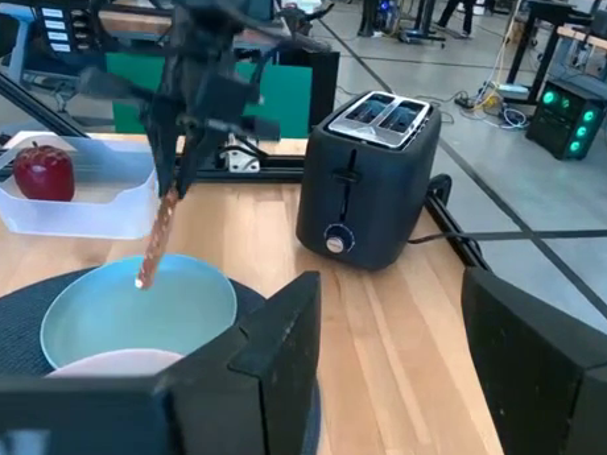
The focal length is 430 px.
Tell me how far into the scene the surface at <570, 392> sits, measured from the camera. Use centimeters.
Close to 5.8 cm.
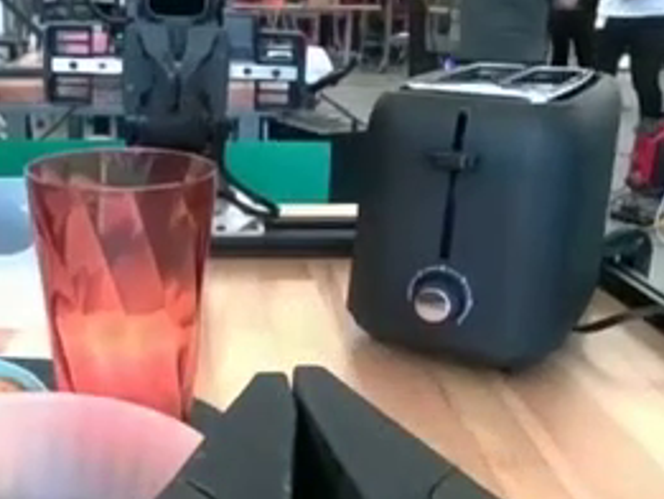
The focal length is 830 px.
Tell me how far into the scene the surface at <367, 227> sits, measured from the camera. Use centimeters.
Close to 57.8 cm.
